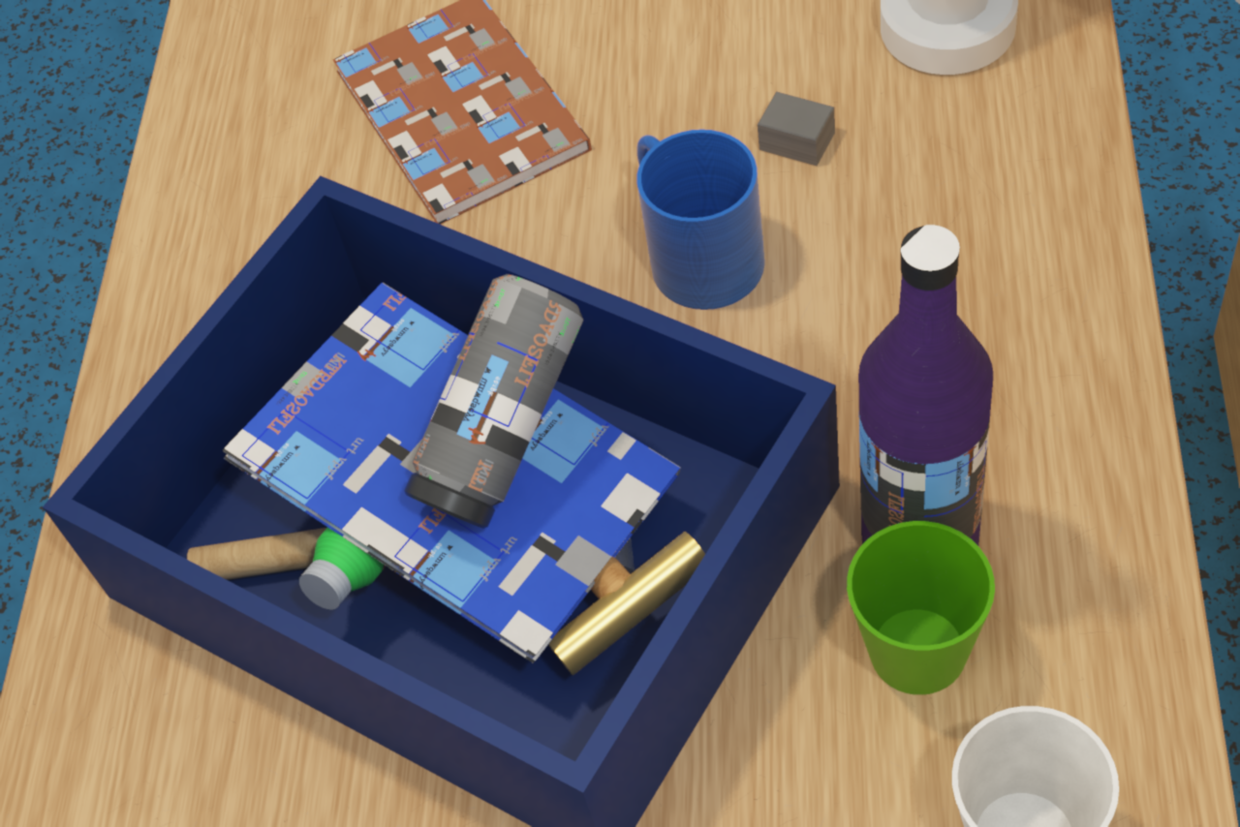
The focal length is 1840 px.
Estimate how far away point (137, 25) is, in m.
2.584
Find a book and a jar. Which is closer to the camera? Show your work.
Book: at (461, 107), depth ~ 144.5 cm
Jar: at (493, 399), depth ~ 110.3 cm
Comparison: 110.3 < 144.5
Closer to the camera: jar
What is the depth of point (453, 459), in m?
1.101
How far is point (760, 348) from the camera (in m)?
1.300
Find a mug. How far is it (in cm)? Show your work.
Pixel: (698, 189)
Edges: (693, 130), (708, 309)
Size in pixels = sqrt((708 - 693)**2 + (309 - 130)**2) = 180 px
Physical size ~ 12.8 cm
Distance = focal length * physical size / size in pixels = 1840 * 12.8 / 180 = 130.8 cm
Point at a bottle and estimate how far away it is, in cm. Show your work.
Pixel: (924, 401)
Edges: (858, 383), (992, 386)
Size in pixels = sqrt((992 - 858)**2 + (386 - 383)**2) = 134 px
Physical size ~ 7.4 cm
Distance = focal length * physical size / size in pixels = 1840 * 7.4 / 134 = 101.6 cm
